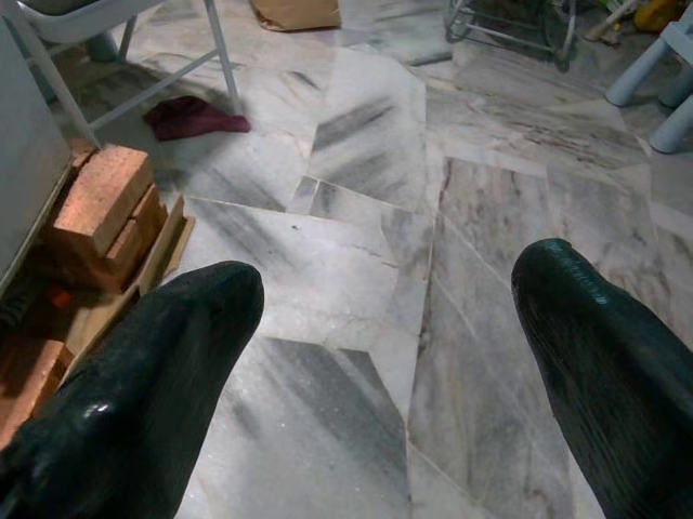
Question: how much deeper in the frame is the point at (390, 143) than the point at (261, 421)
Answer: 45.7 cm.

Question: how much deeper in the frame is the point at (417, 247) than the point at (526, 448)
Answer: 21.0 cm.

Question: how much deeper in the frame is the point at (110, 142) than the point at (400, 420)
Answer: 24.1 cm.

